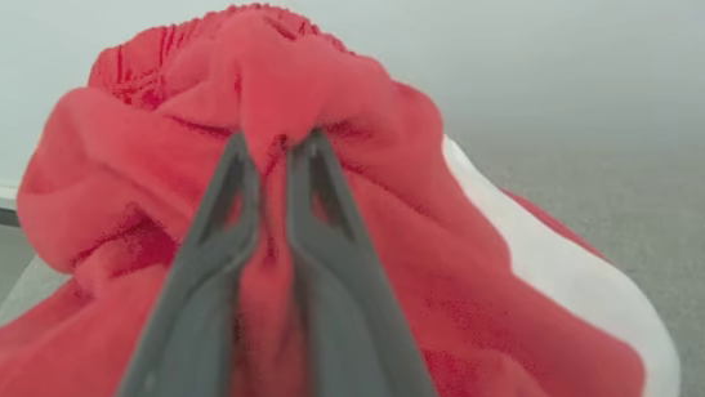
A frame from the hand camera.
**please estimate depth for point (666, 272)
a: 78 cm b: 24 cm c: 43 cm**
b

**How far back from the lens is point (605, 215)?
a: 59 cm b: 90 cm c: 39 cm d: 26 cm**
d

**Between point (691, 115) and point (663, 204), which is nearer the lens?
a: point (691, 115) b: point (663, 204)**
b

**Depth estimate for point (628, 99), please.
a: 87 cm b: 42 cm**
b

**So how far away from us is point (135, 5) in this picture?
a: 19 cm b: 44 cm c: 12 cm d: 29 cm**
b

**Estimate the distance between the camera and point (335, 18).
a: 14 cm b: 70 cm c: 42 cm d: 25 cm**
c

**What is the distance between point (135, 5) and point (628, 99), measured point to point?
a: 35 cm b: 10 cm c: 64 cm d: 19 cm**
a

